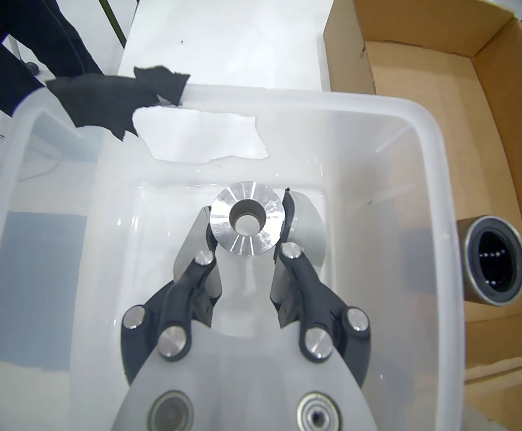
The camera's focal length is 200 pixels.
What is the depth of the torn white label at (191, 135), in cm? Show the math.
Actual size ≈ 6.7 cm
Edges: (138, 135), (258, 135)
Apparent size = 258 - 138 = 120 px
Depth = focal length × actual size / apparent size = 200 × 6.7 / 120 = 11.2 cm
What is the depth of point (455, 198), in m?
0.17
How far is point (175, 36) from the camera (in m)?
0.22
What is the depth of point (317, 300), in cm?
6.9
